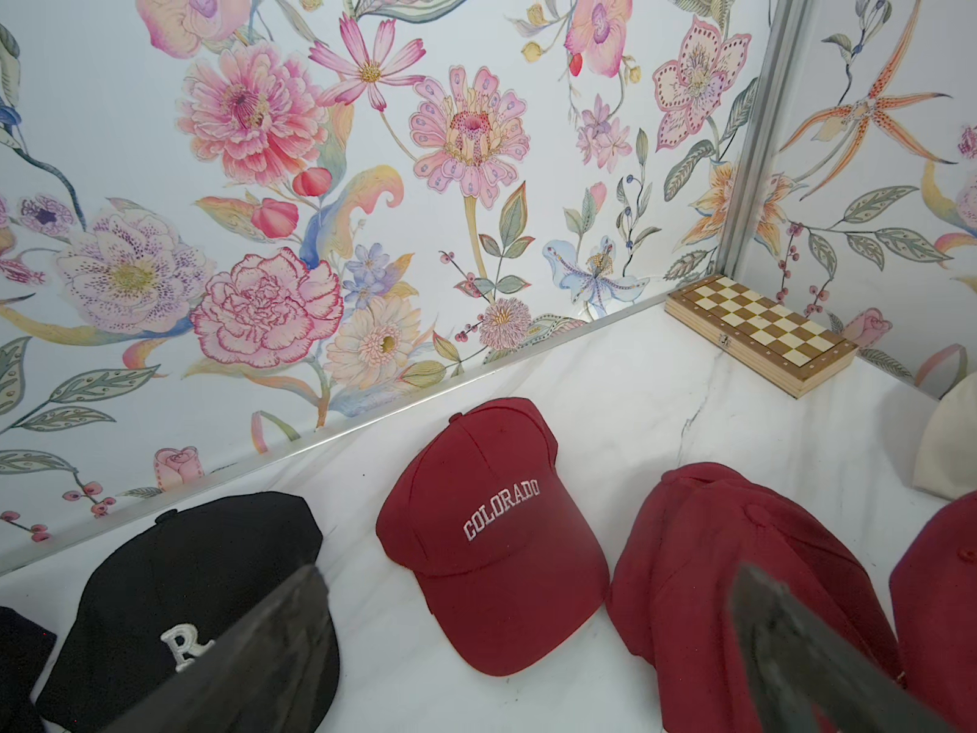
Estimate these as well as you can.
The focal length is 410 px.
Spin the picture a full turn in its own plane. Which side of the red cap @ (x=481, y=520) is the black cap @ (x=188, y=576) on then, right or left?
Left
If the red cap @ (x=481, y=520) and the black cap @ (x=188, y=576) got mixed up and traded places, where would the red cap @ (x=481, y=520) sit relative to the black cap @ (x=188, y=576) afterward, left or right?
Left
